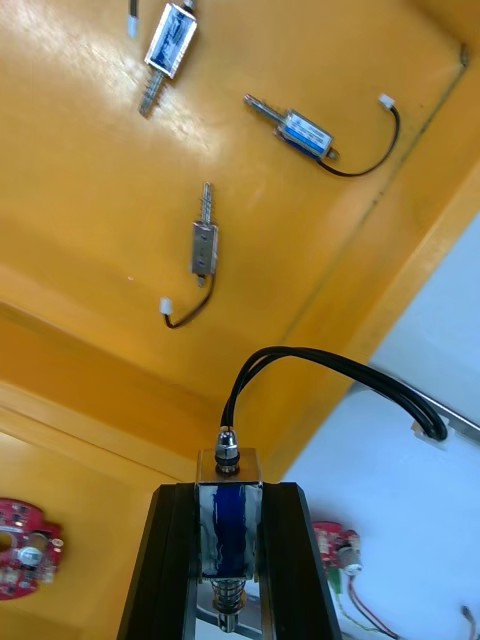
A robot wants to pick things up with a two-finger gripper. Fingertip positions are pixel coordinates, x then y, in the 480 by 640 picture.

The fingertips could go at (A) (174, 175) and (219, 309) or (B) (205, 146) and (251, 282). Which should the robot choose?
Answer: A

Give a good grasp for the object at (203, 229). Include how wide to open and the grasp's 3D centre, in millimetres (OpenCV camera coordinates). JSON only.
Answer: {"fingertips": [[176, 234], [234, 238]], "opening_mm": 36, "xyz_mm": [-15, -45, 241]}

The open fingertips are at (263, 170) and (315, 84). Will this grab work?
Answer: Yes

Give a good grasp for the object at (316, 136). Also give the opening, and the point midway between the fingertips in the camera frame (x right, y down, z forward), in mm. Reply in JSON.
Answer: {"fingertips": [[270, 156], [304, 97]], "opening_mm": 36, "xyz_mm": [32, -104, 224]}

